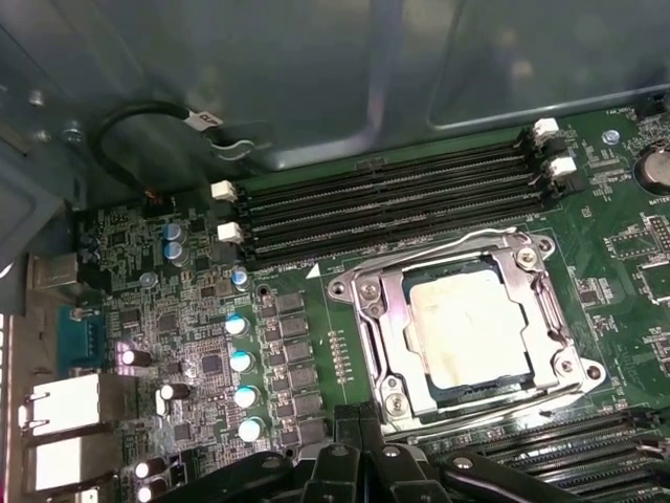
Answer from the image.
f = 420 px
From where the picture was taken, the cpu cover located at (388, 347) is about 7 inches away.
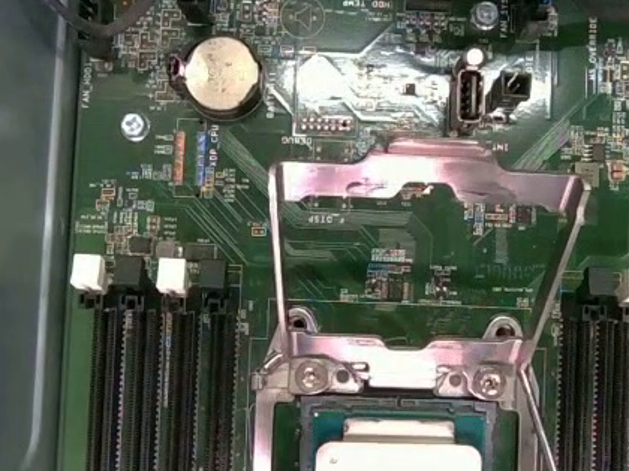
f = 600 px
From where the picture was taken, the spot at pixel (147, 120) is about 7 inches away.
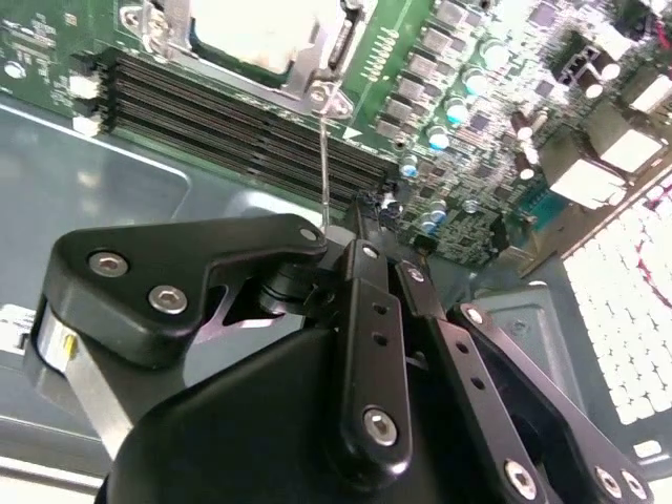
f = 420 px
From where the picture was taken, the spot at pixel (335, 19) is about 6 inches away.
